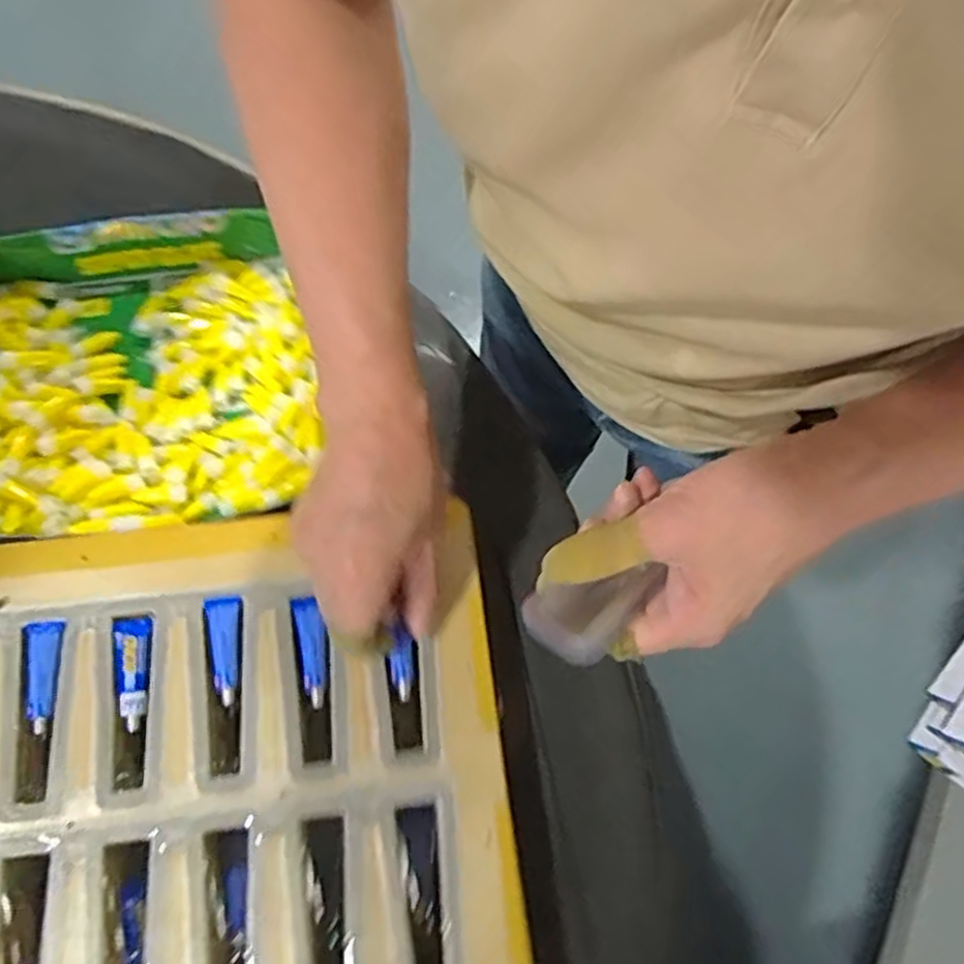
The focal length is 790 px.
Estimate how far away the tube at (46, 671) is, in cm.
43.1
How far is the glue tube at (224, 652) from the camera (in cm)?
44.3
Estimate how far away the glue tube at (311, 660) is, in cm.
44.7
